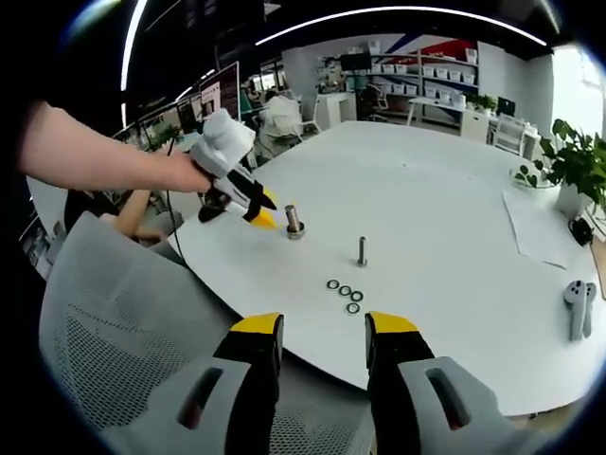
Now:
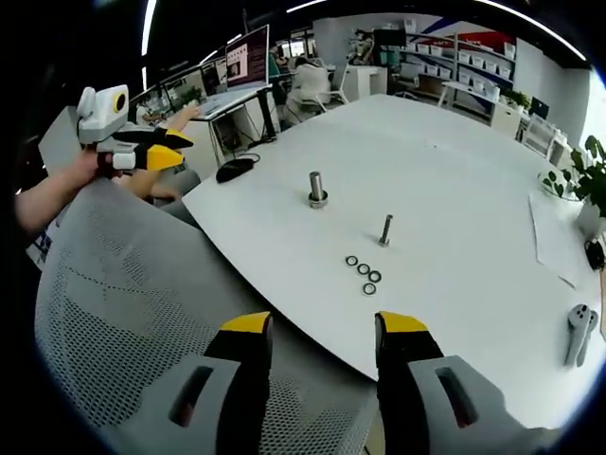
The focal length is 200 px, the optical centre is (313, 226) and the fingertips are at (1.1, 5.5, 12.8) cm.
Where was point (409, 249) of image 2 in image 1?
[387, 266]
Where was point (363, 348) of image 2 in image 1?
[354, 364]
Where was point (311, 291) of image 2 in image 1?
[297, 317]
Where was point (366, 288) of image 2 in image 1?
[350, 308]
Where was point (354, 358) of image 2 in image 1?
[348, 374]
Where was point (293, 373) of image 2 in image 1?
[290, 395]
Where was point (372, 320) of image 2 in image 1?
[361, 328]
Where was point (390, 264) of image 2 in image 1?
[371, 283]
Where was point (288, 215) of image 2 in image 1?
[268, 248]
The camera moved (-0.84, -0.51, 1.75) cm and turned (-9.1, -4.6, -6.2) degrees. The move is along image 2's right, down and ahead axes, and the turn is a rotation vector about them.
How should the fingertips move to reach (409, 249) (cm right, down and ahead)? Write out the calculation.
Match in image 1: (387, 266)
Lens distortion: small
Corrected for the turn = (387, 266) rotated by (9.1, 4.6, 6.2) degrees = (401, 243)
Parallax in x = 401 − 409 = -8 px, too small to triangulate
Estimated depth ≈ 28.5 cm
Right of the camera ≈ 15.0 cm
Down from the camera ≈ 3.7 cm
Offset = (right, down, depth) − fingertips = (15.0, 3.7, 28.5) − (1.1, 5.5, 12.8) = (13.9, -1.8, 15.7) cm
Would closing now pinch that exact spot? no
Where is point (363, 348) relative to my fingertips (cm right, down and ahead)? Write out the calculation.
Match in image 1: (354, 364)
Lens distortion: too large to triangulate
Estimated depth ≈ 20.4 cm
Right of the camera ≈ 6.0 cm
Down from the camera ≈ 14.8 cm
Offset = (right, down, depth) − fingertips = (6.0, 14.8, 20.4) − (1.1, 5.5, 12.8) = (4.9, 9.3, 7.6) cm
Would closing now pinch that exact spot? no
